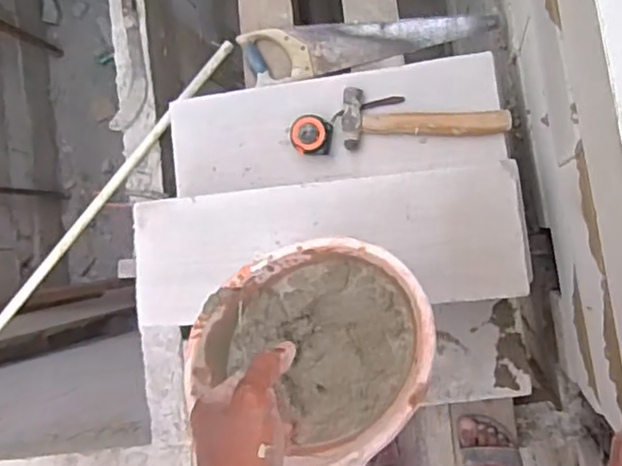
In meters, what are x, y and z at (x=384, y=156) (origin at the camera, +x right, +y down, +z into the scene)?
(0.131, -0.136, 1.096)

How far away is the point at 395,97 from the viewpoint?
42.50 inches

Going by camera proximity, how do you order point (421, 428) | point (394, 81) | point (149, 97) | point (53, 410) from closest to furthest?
point (394, 81) → point (421, 428) → point (149, 97) → point (53, 410)

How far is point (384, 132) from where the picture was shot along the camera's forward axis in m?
1.084

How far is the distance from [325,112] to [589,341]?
0.570 meters

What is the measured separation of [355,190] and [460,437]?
21.95 inches

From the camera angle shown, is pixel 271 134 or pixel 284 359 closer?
pixel 284 359

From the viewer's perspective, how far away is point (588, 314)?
2.812ft

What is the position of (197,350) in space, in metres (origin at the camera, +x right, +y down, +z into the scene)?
(-0.117, 0.122, 0.703)

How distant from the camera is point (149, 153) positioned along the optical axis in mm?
1517

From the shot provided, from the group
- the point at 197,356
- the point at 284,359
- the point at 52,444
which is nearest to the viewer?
the point at 284,359

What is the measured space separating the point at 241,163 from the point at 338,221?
26.8 cm

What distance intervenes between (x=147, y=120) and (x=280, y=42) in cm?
42.4

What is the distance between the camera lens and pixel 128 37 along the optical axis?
1.541 metres

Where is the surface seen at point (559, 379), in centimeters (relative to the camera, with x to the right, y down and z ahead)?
(52.3, 30.7, 130.8)

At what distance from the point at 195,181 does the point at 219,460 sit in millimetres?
797

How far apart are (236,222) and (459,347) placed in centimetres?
47.0

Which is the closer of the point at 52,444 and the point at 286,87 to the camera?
the point at 286,87

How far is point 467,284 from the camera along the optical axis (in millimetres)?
942

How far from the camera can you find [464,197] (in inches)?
36.90

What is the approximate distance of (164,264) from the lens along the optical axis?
3.398 ft

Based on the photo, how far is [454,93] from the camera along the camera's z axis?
42.26 inches

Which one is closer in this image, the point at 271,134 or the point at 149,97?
the point at 271,134
